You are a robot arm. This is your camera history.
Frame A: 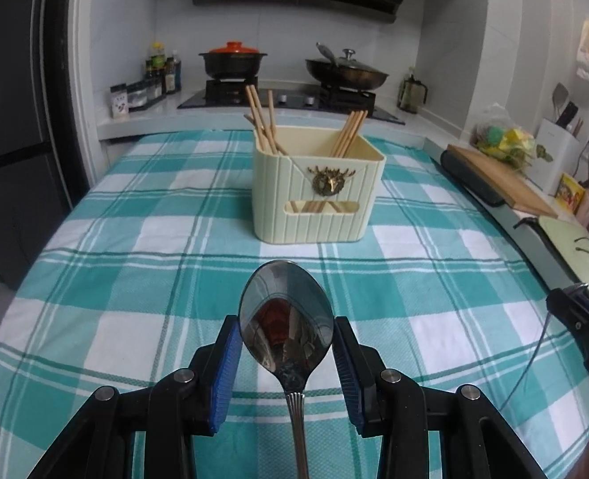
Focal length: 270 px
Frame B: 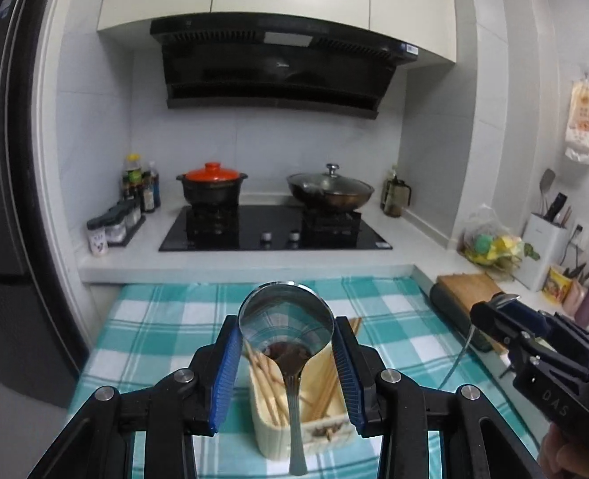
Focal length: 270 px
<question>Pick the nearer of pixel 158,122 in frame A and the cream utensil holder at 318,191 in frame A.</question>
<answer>The cream utensil holder at 318,191 in frame A.</answer>
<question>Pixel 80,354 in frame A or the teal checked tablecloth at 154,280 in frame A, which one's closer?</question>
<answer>Pixel 80,354 in frame A.</answer>
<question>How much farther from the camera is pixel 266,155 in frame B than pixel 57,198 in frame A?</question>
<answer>0.487 m.</answer>
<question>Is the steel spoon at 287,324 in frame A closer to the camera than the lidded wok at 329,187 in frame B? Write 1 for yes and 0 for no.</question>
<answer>1</answer>
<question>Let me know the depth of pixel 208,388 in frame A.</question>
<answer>0.068 m.</answer>
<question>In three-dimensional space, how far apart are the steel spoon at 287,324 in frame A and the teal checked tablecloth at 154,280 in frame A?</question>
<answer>0.237 m.</answer>
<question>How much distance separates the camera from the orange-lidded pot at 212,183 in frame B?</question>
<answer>0.810 m.</answer>
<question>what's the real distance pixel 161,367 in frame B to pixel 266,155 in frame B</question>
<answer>0.937 m.</answer>
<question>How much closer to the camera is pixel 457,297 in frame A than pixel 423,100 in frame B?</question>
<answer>0.671 m.</answer>
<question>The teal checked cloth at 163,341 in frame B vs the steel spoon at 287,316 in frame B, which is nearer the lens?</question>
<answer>The steel spoon.</answer>
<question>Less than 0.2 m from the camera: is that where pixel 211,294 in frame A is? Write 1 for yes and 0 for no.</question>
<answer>0</answer>
